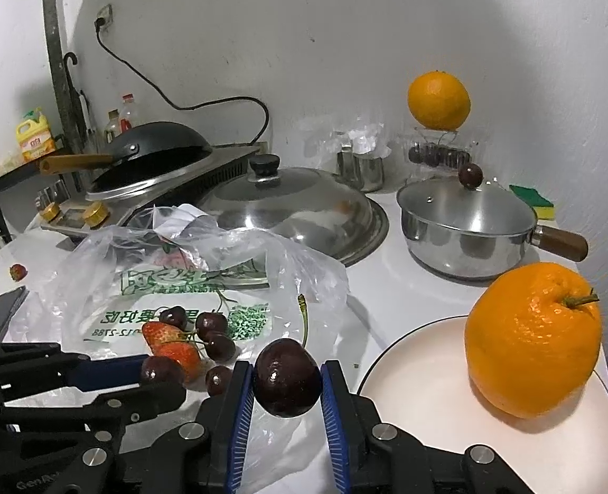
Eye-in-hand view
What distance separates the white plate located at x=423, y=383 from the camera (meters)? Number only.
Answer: 0.198
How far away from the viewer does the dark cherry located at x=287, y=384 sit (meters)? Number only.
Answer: 0.102
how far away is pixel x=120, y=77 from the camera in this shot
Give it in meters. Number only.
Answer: 0.839
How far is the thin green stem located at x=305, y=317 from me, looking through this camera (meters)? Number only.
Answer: 0.212
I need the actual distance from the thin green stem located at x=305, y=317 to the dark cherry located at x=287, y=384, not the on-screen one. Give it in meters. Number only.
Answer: 0.111
